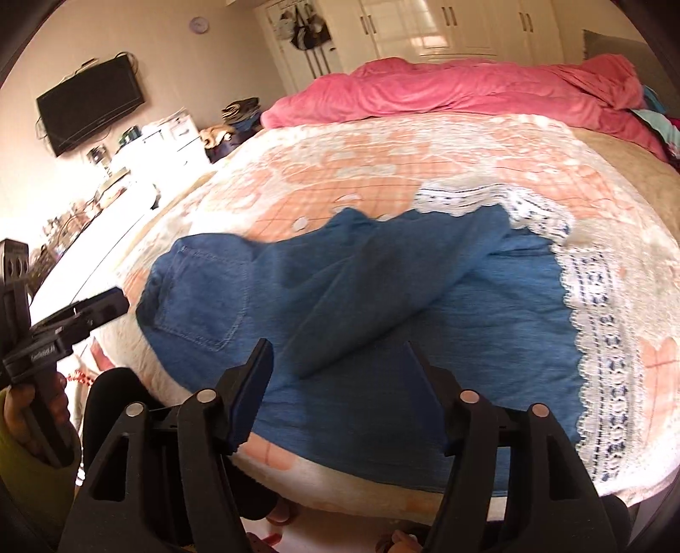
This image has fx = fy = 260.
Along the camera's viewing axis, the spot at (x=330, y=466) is 5.4 inches out.
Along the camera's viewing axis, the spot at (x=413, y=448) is 5.0 inches out.
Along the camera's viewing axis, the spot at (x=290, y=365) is 7.3 inches out.
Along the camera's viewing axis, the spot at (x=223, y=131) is 61.1 inches out.
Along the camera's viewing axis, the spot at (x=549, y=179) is 10.4 inches out.
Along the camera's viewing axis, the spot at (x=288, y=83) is 107.3 inches out.
